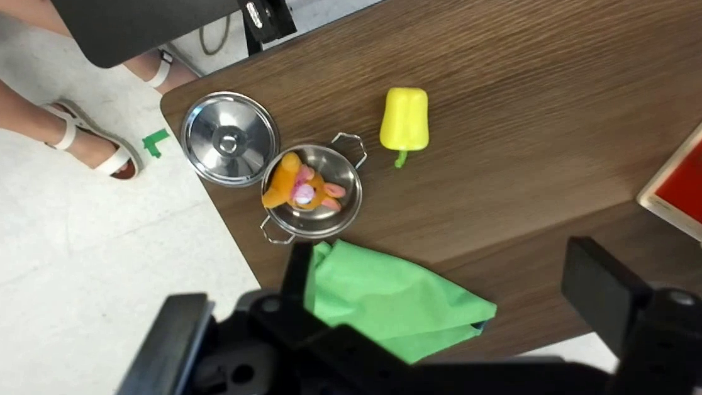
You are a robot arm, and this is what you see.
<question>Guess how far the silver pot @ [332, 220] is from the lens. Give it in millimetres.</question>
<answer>495mm</answer>
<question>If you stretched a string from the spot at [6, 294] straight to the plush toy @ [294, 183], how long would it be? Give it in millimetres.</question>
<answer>1413mm</answer>
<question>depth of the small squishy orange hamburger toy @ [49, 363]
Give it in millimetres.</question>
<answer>This photo doesn't show any small squishy orange hamburger toy.</answer>
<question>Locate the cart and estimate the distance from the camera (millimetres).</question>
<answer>I don't see the cart anywhere in the frame.</answer>
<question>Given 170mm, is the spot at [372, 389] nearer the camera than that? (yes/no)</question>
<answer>yes</answer>
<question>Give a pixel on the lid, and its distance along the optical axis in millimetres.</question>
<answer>[231, 138], 470mm</answer>
